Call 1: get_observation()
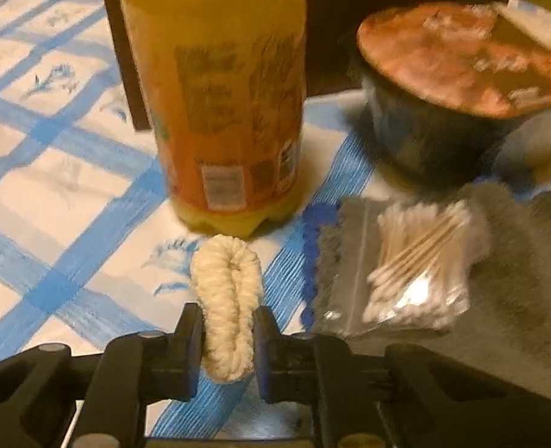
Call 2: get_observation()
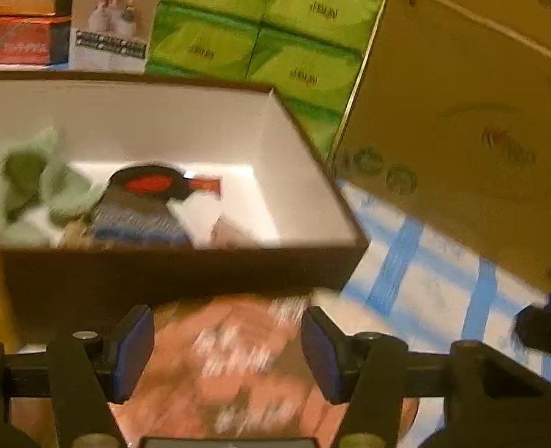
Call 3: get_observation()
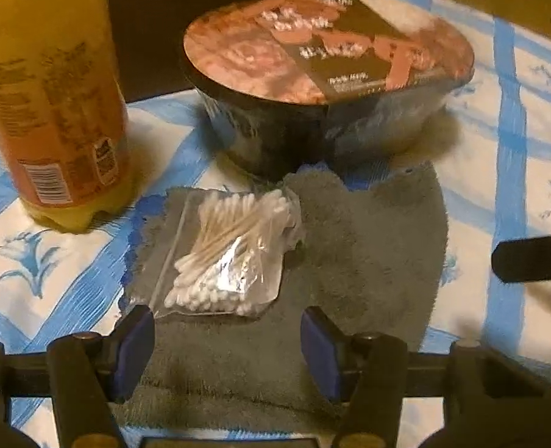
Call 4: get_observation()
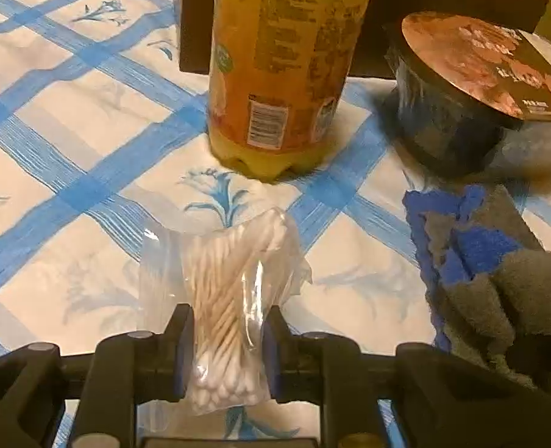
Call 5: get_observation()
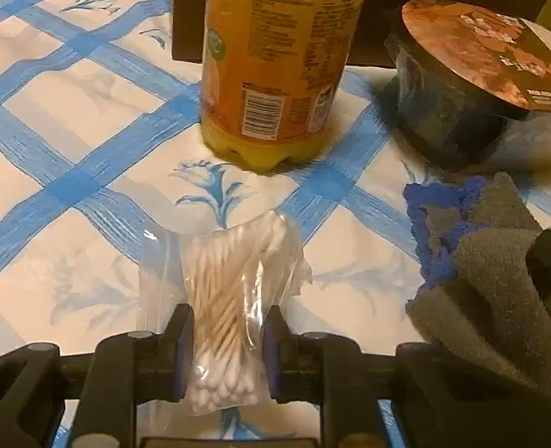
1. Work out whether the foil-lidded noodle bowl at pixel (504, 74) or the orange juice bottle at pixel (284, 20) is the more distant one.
The foil-lidded noodle bowl.
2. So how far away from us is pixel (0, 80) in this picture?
11.4 in.
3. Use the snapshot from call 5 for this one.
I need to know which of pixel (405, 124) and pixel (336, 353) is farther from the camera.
Pixel (405, 124).
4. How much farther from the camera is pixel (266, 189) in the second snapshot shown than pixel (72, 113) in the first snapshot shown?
7.1 in.
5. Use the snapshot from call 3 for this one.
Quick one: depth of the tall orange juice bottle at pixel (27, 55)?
6.8 in.
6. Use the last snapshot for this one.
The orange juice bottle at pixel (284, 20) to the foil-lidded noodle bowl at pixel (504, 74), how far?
5.9 in.
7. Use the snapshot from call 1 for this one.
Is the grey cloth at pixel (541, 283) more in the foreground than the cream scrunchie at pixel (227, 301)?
No.
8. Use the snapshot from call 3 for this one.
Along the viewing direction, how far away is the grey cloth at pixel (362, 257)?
9.7 in.
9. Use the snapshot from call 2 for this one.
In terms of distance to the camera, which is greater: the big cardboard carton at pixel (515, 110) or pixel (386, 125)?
Pixel (386, 125).
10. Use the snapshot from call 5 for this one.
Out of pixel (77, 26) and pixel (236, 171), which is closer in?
Pixel (236, 171).
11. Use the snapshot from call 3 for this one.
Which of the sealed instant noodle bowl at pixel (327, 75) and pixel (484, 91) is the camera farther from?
Pixel (484, 91).
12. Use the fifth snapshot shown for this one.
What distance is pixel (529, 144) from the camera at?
11.3 in.
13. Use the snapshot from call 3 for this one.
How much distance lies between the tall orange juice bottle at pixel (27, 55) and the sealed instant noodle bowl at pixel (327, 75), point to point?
6.3 in.
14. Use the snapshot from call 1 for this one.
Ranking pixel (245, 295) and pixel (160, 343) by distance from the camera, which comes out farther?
Pixel (245, 295).
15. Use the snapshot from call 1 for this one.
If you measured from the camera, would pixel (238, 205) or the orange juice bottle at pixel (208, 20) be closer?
The orange juice bottle at pixel (208, 20).
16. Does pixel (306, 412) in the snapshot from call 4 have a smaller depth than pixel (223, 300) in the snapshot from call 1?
No.
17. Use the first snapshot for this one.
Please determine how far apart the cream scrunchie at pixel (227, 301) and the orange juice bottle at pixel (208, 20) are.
4.2 in.
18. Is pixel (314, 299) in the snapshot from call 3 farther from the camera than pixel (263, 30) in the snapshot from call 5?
Yes.
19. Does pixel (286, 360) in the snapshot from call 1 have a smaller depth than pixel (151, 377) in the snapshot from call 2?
Yes.
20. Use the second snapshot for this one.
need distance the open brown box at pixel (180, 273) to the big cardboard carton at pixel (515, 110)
15.5 in.
